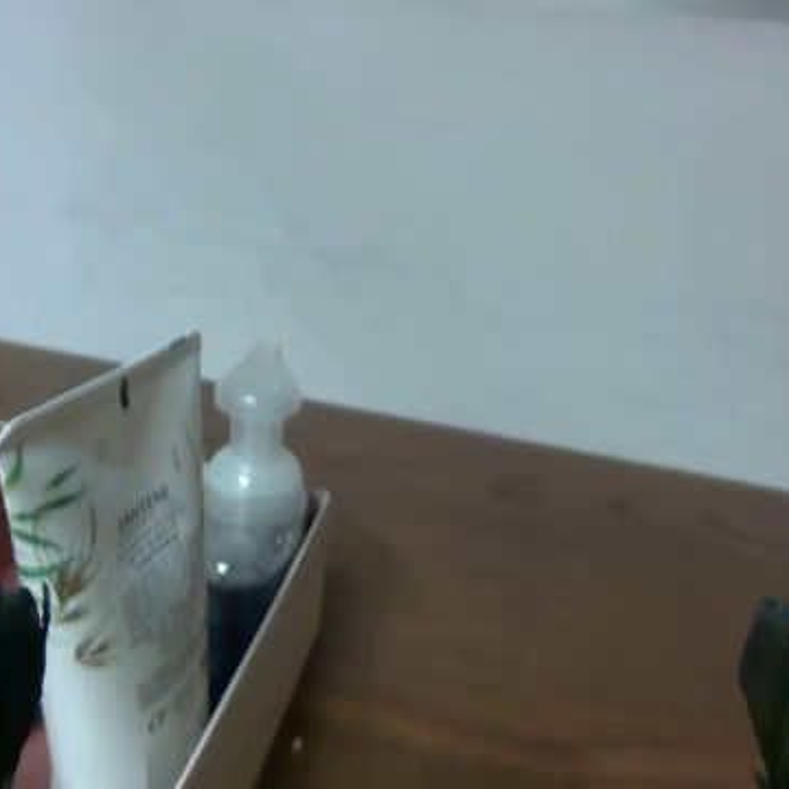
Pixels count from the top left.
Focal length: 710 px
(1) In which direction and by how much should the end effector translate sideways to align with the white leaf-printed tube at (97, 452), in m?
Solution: Approximately 0.075 m left.
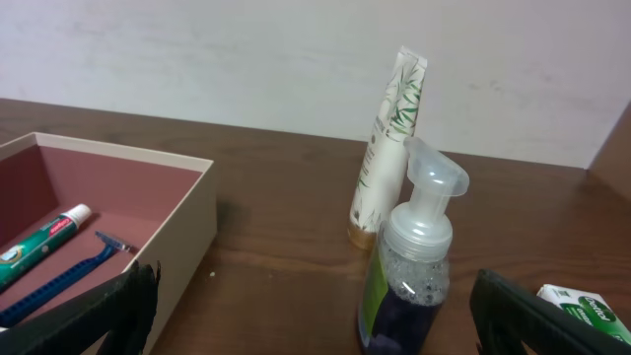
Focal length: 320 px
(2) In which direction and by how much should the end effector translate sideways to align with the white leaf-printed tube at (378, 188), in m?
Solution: Approximately 0.064 m right.
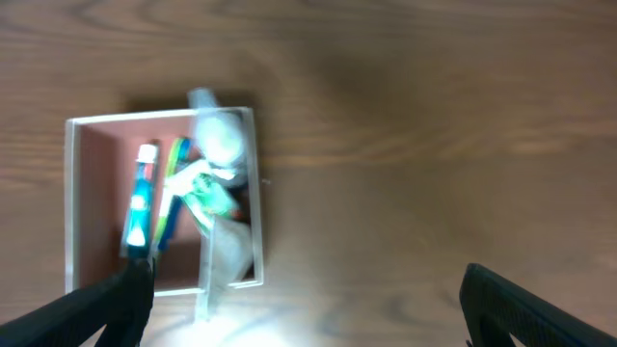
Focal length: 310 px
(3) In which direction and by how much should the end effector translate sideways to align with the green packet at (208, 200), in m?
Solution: Approximately 0.124 m left.
